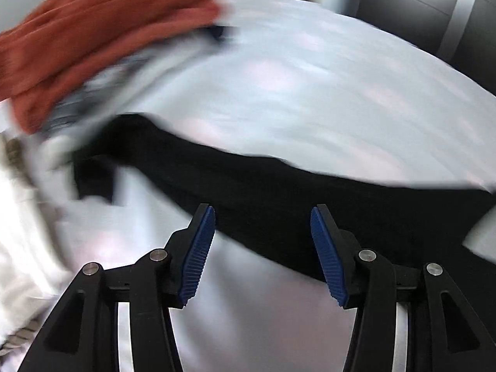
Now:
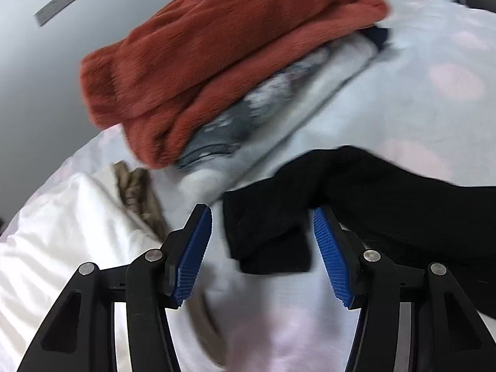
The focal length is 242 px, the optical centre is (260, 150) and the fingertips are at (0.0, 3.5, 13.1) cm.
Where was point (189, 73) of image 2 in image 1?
[53, 64]
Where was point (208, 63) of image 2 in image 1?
[66, 56]
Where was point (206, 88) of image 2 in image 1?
[63, 75]
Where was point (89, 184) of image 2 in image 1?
out of view
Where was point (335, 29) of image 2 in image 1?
[165, 30]
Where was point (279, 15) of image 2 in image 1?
[121, 20]
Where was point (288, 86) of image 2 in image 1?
[121, 74]
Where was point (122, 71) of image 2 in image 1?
[12, 59]
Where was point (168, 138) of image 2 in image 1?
[36, 112]
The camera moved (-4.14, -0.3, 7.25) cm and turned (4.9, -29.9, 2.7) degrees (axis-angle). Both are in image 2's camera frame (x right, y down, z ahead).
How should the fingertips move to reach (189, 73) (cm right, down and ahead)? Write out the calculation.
Same point in image 1: (53, 64)
Lens distortion: too large to triangulate
Estimated depth: about 17.3 cm
Right of the camera: about -5.4 cm
Down from the camera: about -5.8 cm
From the fingertips = (right, down, depth) - fingertips = (-5.4, -5.8, 17.3) - (0.0, 3.5, 13.1) = (-5.4, -9.3, 4.2) cm
Between the fingers? no
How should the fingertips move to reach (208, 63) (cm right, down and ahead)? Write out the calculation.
Same point in image 1: (66, 56)
Lens distortion: too large to triangulate
Estimated depth: about 17.6 cm
Right of the camera: about -4.0 cm
Down from the camera: about -6.7 cm
From the fingertips = (right, down, depth) - fingertips = (-4.0, -6.7, 17.6) - (0.0, 3.5, 13.1) = (-4.0, -10.2, 4.5) cm
Between the fingers? no
